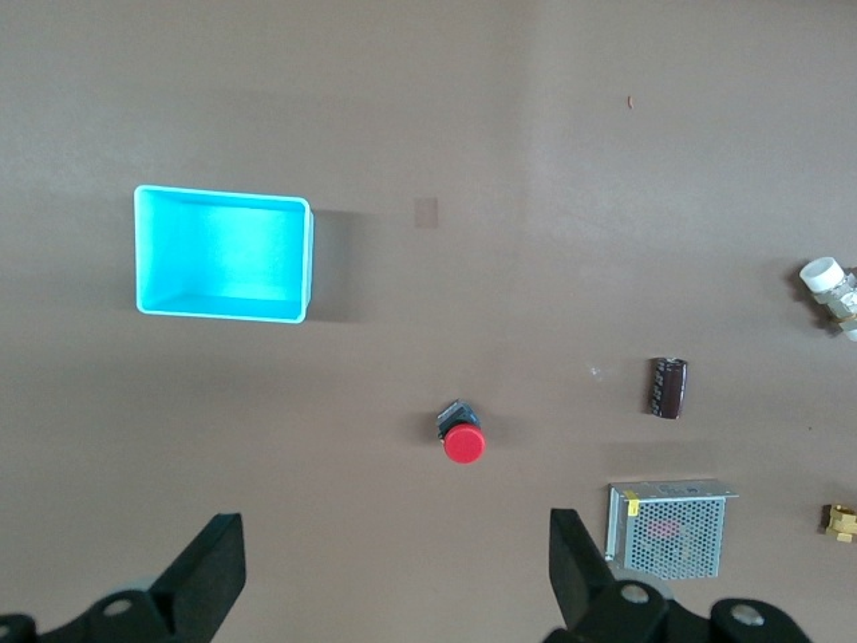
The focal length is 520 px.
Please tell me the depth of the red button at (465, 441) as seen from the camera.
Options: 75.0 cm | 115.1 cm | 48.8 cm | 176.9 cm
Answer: 48.8 cm
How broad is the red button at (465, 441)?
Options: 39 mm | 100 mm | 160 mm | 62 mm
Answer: 39 mm
